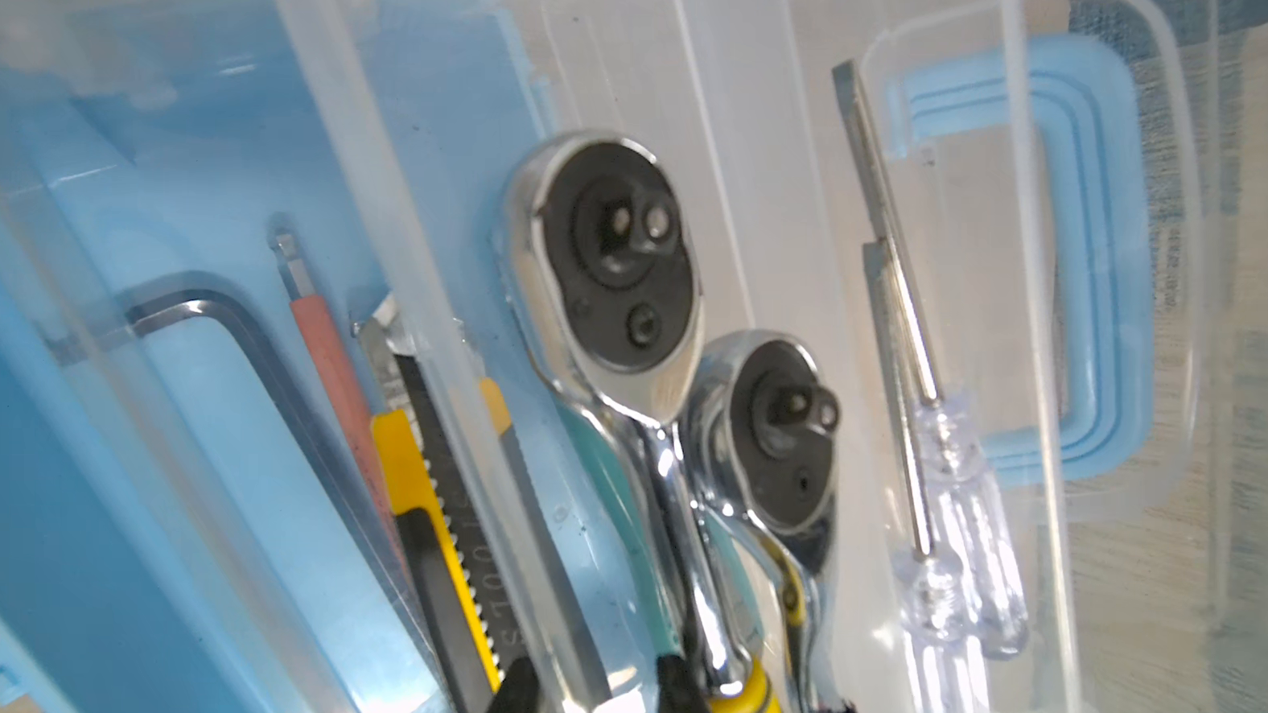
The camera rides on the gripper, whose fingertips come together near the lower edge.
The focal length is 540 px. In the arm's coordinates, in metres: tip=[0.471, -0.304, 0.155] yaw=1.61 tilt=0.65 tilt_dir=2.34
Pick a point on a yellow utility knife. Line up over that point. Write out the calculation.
Yellow utility knife: at (430, 515)
Going straight down, the gripper lands at: (490, 582)
Offset right in the picture: about -0.012 m
Offset up in the picture: about 0.015 m
Picture right, in the arm's axes = (cos(yaw), sin(yaw)) = (cos(1.61), sin(1.61)) = (-0.039, 0.999)
Picture up, in the arm's axes = (-sin(yaw), cos(yaw)) = (-0.999, -0.039)
Move = offset right * picture right + offset up * picture up = -0.012 * (-0.039, 0.999) + 0.015 * (-0.999, -0.039) = (-0.015, -0.013) m
Goal = tip + move = (0.471, -0.304) + (-0.015, -0.013) = (0.456, -0.317) m
Length of the move = sqrt((-0.015)^2 + (-0.013)^2) = 0.01985 m
Lined up before moving (within 0.02 m)? 0.01985 < 0.02, so yes
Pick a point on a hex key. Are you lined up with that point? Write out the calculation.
Hex key: at (213, 314)
Going straight down, the gripper lands at: (490, 582)
Offset right in the picture: about -0.062 m
Offset up in the picture: about 0.067 m
Picture right, in the arm's axes = (cos(yaw), sin(yaw)) = (cos(1.61), sin(1.61)) = (-0.039, 0.999)
Picture up, in the arm's axes = (-sin(yaw), cos(yaw)) = (-0.999, -0.039)
Move = offset right * picture right + offset up * picture up = -0.062 * (-0.039, 0.999) + 0.067 * (-0.999, -0.039) = (-0.065, -0.065) m
Goal = tip + move = (0.471, -0.304) + (-0.065, -0.065) = (0.406, -0.369) m
Length of the move = sqrt((-0.065)^2 + (-0.065)^2) = 0.092 m
Lined up (within 0.02 m)? 0.092 >= 0.02, so no
